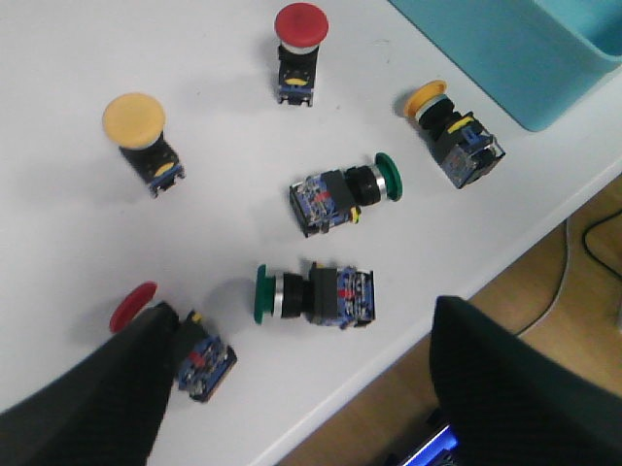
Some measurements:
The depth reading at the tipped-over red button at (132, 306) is 29 centimeters.
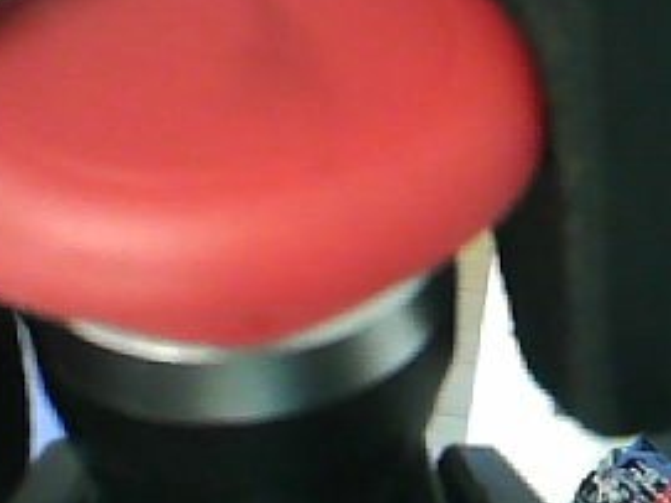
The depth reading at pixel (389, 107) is 8 centimeters.
